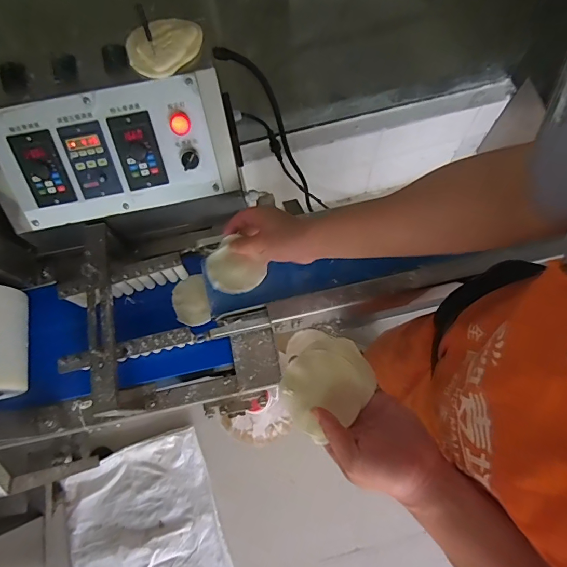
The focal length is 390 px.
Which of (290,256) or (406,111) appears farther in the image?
(406,111)

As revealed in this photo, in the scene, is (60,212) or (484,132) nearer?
(60,212)

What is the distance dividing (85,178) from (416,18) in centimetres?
115.9

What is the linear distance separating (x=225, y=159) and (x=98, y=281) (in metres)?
0.262

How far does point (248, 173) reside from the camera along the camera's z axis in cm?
118.6

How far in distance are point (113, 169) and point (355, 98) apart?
2.717 ft

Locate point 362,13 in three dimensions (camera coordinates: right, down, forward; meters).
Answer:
(0.245, -0.841, 1.208)

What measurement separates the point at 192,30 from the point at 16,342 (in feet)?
1.676

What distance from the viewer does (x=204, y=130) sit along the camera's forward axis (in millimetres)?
550

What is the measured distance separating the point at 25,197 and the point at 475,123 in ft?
4.040

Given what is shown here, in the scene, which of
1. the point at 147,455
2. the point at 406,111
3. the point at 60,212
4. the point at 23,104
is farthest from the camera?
the point at 147,455

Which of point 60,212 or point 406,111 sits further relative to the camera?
point 406,111

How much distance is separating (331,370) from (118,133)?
425mm

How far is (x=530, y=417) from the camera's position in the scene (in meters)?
0.278

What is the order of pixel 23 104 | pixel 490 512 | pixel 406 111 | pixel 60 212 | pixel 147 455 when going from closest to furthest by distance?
pixel 490 512, pixel 23 104, pixel 60 212, pixel 406 111, pixel 147 455

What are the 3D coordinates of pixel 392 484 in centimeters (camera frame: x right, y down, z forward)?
(9.7, 17.9, 34.5)

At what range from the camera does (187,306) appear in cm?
65.1

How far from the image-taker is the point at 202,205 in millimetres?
619

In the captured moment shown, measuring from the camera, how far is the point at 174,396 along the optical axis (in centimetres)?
61.8

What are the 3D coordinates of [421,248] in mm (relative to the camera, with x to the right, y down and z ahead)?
(158, -40, 445)

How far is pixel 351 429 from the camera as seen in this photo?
0.393 meters

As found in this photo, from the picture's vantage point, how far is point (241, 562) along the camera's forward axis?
49.66 inches

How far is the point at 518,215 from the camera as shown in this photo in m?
0.348
